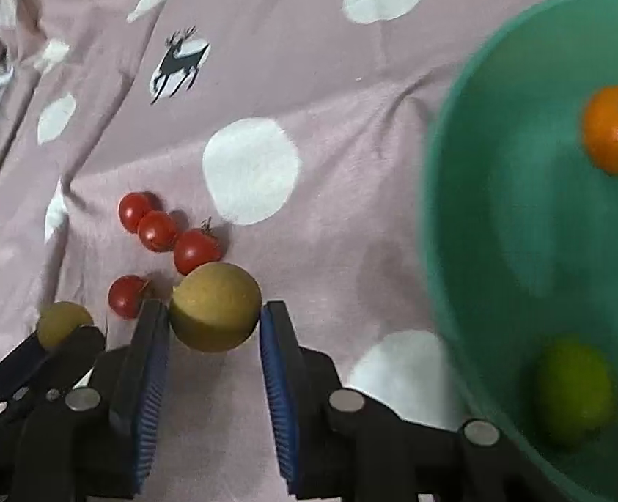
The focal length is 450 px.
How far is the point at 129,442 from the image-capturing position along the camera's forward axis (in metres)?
0.069

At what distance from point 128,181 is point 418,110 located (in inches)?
8.21

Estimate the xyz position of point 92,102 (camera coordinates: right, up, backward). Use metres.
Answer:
(-0.224, 0.154, -0.411)

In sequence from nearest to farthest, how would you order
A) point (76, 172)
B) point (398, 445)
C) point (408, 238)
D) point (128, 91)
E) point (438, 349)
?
point (398, 445) → point (438, 349) → point (408, 238) → point (76, 172) → point (128, 91)

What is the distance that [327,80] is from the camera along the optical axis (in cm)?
28.9

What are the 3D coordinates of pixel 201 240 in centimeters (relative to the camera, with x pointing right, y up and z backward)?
(-6.3, 0.6, -26.0)

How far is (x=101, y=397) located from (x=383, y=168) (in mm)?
184

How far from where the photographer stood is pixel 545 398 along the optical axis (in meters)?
0.145

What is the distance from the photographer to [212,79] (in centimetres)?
34.0

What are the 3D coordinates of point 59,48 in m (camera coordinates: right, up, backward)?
(-0.346, 0.285, -0.516)

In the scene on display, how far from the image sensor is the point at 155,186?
29.9 cm

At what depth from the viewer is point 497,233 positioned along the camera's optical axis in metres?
0.197

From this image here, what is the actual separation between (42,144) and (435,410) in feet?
1.544

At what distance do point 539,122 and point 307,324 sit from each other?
15.3cm

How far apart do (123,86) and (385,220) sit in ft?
1.036

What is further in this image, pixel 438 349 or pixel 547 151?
pixel 547 151

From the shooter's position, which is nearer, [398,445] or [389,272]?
[398,445]

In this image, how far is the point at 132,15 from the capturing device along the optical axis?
0.470 metres

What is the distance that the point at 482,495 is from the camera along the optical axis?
6.1 centimetres

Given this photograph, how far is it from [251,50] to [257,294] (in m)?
0.276

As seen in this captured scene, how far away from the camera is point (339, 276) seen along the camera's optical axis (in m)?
0.224

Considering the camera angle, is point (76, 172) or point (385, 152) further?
point (76, 172)

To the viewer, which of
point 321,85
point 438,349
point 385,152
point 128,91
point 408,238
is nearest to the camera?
point 438,349
